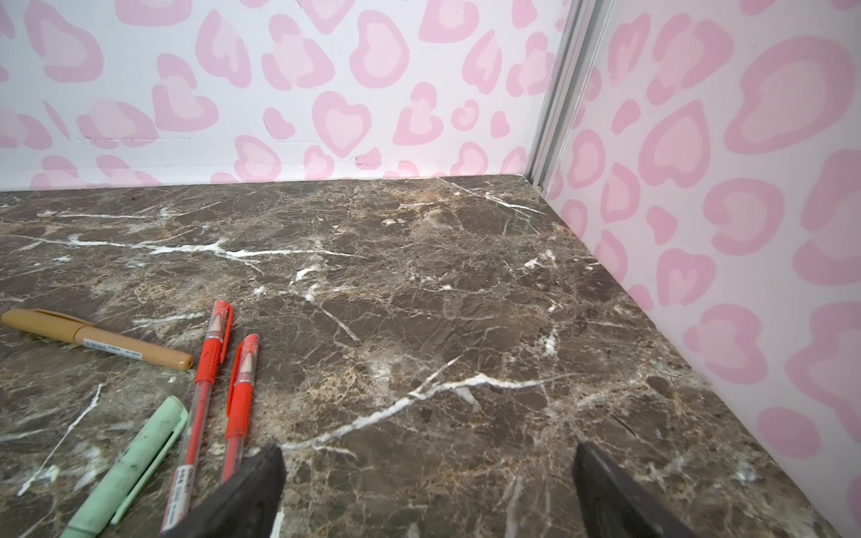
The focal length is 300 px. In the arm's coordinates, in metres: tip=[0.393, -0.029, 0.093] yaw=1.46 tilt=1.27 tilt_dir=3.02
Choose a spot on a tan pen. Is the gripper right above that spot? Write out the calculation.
Tan pen: pixel (93, 337)
Going straight down, the gripper lands at: (416, 507)
Offset right in the picture ≈ -0.218 m
Offset up in the picture ≈ 0.084 m
Picture right, in the arm's axes = (cos(yaw), sin(yaw)) = (cos(1.46), sin(1.46)) = (0.111, 0.994)
Picture up, in the arm's axes = (-sin(yaw), cos(yaw)) = (-0.994, 0.111)
Move = offset right * picture right + offset up * picture up = -0.218 * (0.111, 0.994) + 0.084 * (-0.994, 0.111) = (-0.108, -0.207) m
New position = tip + move = (0.393, -0.029) + (-0.108, -0.207) = (0.285, -0.236) m
Length of the move = sqrt((-0.108)^2 + (-0.207)^2) = 0.233 m
Lined up (within 0.02 m)? 0.233 >= 0.02, so no
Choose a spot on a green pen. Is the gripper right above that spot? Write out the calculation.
Green pen: pixel (135, 465)
Going straight down, the gripper lands at: (416, 507)
Offset right in the picture ≈ -0.143 m
Offset up in the picture ≈ 0.014 m
Picture right, in the arm's axes = (cos(yaw), sin(yaw)) = (cos(1.46), sin(1.46)) = (0.111, 0.994)
Picture up, in the arm's axes = (-sin(yaw), cos(yaw)) = (-0.994, 0.111)
Move = offset right * picture right + offset up * picture up = -0.143 * (0.111, 0.994) + 0.014 * (-0.994, 0.111) = (-0.030, -0.141) m
New position = tip + move = (0.393, -0.029) + (-0.030, -0.141) = (0.363, -0.170) m
Length of the move = sqrt((-0.030)^2 + (-0.141)^2) = 0.144 m
Lined up (within 0.02 m)? 0.144 >= 0.02, so no
